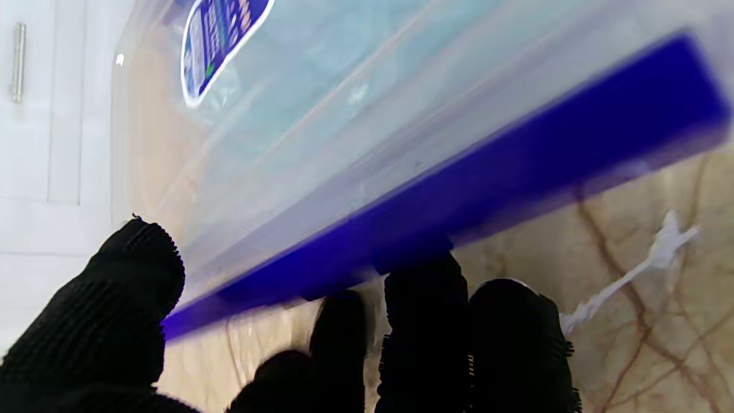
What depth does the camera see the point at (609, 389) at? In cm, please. I'd estimate 10.7 cm.
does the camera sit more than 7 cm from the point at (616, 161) yes
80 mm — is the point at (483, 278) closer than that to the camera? no
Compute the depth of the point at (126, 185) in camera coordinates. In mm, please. Its depth is about 379 mm.
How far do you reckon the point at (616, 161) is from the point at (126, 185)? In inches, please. Somewhere around 15.7 in.
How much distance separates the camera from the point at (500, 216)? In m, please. I'd say 0.132 m.
